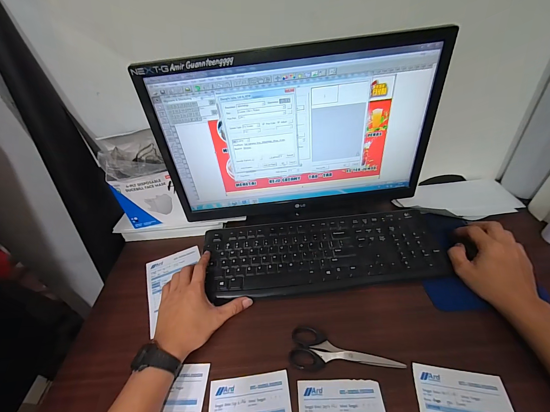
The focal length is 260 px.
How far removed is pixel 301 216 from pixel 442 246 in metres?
0.273

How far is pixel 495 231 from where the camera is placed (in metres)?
0.416

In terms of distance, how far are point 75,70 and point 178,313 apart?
44.5 cm

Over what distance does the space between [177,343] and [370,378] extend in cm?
26.6

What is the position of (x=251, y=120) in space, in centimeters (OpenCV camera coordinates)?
(-3.5, -13.1, 39.3)

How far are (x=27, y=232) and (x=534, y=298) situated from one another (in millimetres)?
1086

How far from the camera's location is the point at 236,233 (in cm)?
52.3

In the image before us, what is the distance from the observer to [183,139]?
40.3 cm

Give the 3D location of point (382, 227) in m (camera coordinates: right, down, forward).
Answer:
(0.210, 0.042, 0.499)

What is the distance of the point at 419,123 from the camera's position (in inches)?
16.02

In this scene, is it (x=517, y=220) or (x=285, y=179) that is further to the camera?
(x=517, y=220)

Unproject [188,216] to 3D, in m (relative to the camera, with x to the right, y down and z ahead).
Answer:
(-0.167, 0.020, 0.495)

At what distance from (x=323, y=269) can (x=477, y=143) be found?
1.483ft

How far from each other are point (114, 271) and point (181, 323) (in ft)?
0.758

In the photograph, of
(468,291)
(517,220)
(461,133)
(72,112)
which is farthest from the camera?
(461,133)

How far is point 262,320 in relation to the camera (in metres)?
0.420

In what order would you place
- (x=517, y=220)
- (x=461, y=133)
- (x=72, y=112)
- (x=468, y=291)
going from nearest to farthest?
(x=468, y=291) → (x=72, y=112) → (x=517, y=220) → (x=461, y=133)

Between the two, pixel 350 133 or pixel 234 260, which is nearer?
pixel 350 133

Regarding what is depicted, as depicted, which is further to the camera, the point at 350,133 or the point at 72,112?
the point at 72,112

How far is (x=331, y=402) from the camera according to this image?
1.062ft

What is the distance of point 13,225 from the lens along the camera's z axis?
0.667 metres

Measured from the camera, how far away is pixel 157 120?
0.385 metres

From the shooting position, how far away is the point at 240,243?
0.504 metres
